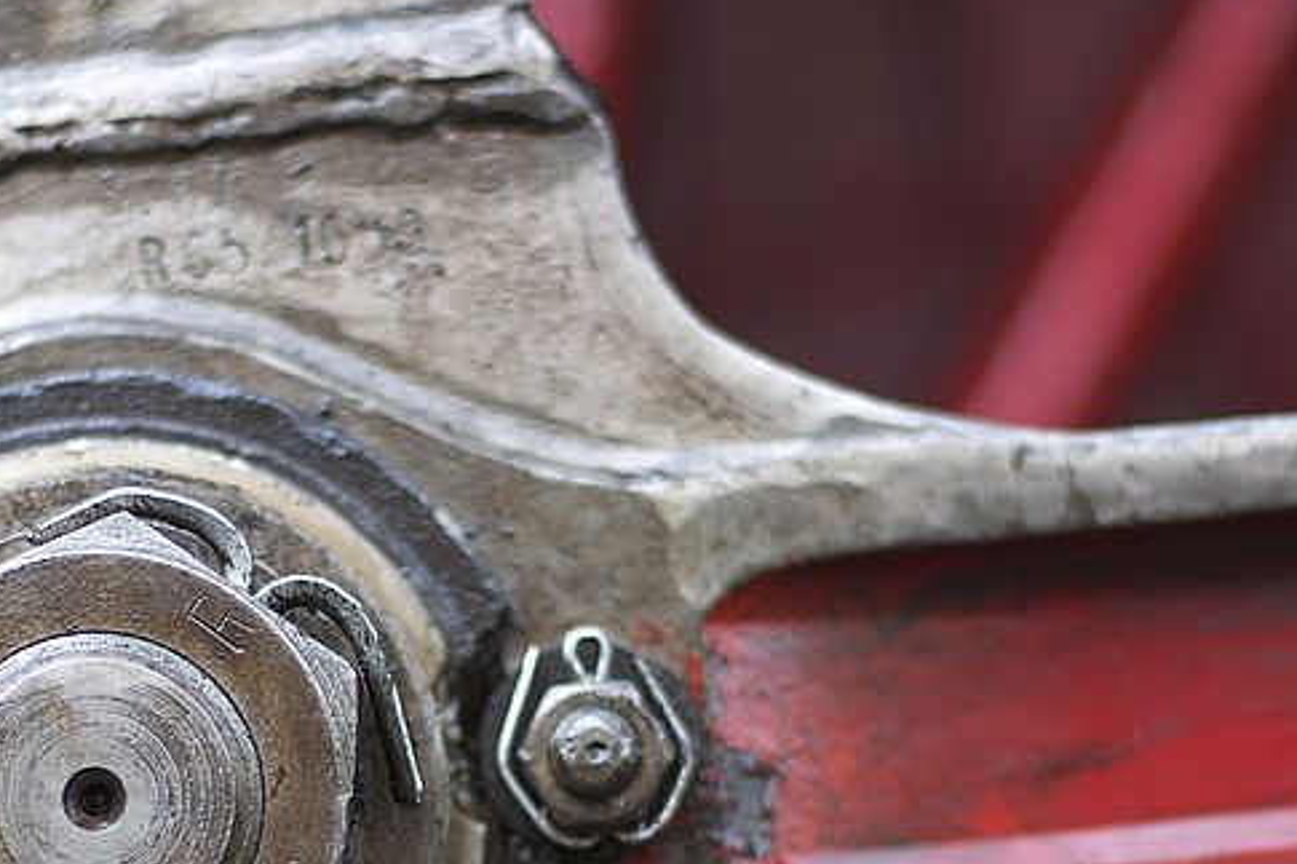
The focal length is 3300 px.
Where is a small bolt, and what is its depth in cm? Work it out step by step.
Location: (595, 744)
Opposite edges: (560, 640), (627, 841)
Span in the image = sqrt((627 - 560)**2 + (841 - 640)**2) = 212 px
True span ~ 4.5 cm
Distance = focal length * true span / span in the image = 3300 * 4.5 / 212 = 70.0 cm
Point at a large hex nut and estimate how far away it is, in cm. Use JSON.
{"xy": [102, 801], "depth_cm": 63.3}
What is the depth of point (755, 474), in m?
0.698
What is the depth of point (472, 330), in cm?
70.7
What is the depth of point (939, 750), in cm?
71.9
